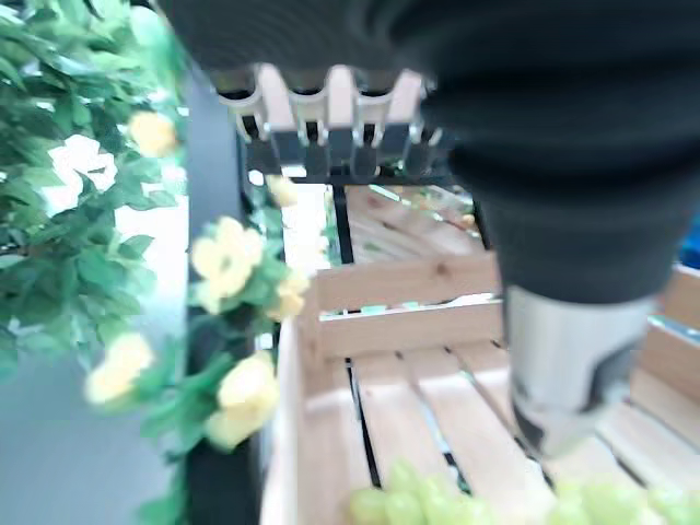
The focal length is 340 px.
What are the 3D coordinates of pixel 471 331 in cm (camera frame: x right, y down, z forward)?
(14.3, 6.2, 42.8)

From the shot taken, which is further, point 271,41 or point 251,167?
point 251,167

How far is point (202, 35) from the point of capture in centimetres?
6.9

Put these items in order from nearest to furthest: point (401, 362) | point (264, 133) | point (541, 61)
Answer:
point (541, 61) < point (264, 133) < point (401, 362)

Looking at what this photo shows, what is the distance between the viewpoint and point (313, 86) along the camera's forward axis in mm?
87

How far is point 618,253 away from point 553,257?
0.41 inches

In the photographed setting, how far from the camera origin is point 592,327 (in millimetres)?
78

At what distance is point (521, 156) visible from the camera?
0.192 feet

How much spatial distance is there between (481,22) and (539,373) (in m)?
0.083

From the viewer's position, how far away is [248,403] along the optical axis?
14.5cm

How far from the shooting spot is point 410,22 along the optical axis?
5.2cm

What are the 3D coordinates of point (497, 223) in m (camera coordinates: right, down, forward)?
(0.030, -0.013, 0.074)

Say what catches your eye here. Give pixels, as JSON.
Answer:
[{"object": "grapes", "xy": [459, 505]}]

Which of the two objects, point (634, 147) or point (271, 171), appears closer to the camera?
point (634, 147)

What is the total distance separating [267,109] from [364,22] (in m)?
0.085

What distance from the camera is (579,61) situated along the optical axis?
0.146 ft

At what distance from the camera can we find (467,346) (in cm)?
42.3

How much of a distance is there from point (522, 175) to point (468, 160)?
0.037 feet
